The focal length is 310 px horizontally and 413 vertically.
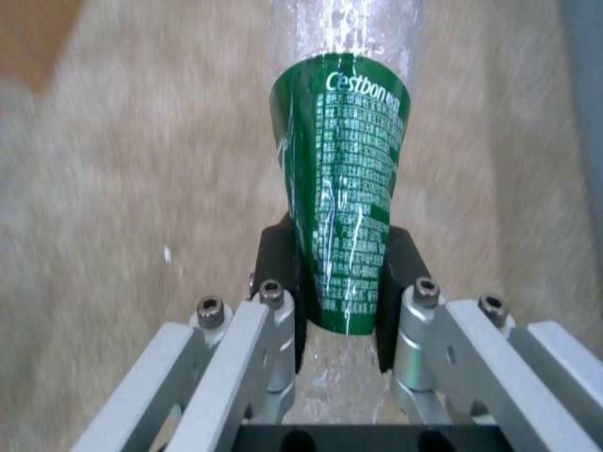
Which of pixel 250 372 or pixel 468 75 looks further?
pixel 468 75

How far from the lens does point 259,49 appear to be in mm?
511

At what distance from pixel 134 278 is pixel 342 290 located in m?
0.377

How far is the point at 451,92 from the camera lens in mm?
493

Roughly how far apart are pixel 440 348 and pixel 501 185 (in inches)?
17.79

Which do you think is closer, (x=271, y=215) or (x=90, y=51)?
(x=271, y=215)

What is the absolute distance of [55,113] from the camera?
461mm

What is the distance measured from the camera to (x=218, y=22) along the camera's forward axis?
525mm

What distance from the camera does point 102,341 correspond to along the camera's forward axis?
37.0 centimetres

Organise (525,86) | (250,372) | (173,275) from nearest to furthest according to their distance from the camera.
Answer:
(250,372) → (173,275) → (525,86)

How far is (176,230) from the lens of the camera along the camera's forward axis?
41.4 centimetres

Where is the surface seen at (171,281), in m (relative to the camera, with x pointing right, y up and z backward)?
(-0.169, -0.055, -0.394)

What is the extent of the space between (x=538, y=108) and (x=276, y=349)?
1.897 ft

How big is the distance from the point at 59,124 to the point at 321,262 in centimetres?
52.9

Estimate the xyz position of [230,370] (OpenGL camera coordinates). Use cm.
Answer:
(-1.5, -2.2, -6.2)

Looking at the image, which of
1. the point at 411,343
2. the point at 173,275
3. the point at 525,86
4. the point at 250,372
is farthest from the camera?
the point at 525,86

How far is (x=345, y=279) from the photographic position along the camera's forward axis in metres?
0.096

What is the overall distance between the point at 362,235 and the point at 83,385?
1.321 ft

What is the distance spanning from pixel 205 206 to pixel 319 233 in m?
0.357

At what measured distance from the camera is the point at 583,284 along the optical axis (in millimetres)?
404

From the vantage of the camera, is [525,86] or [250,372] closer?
[250,372]

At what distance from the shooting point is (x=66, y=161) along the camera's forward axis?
0.438 metres

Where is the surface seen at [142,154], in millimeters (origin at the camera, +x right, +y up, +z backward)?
(-234, 77, -447)
